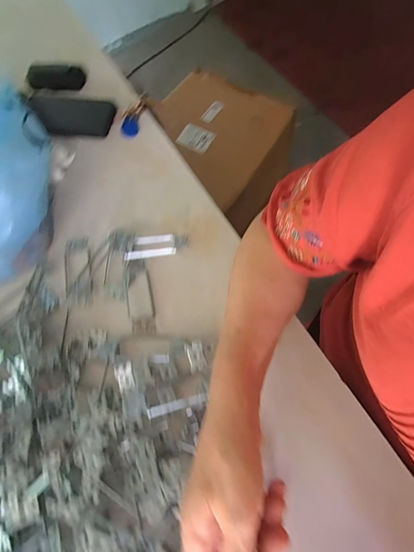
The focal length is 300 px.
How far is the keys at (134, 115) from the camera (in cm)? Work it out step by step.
Edge pixels: (143, 92), (127, 138)
True span ≈ 8.1 cm
Span in pixels = √((143 − 127)² + (138 − 92)²) = 49 px
Depth = focal length × true span / span in pixels = 300 × 8.1 / 49 = 49.6 cm
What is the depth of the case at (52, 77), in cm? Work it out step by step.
Edge pixels: (25, 77), (86, 77)
True span ≈ 11.2 cm
Span in pixels = 86 − 25 = 61 px
Depth = focal length × true span / span in pixels = 300 × 11.2 / 61 = 55.1 cm
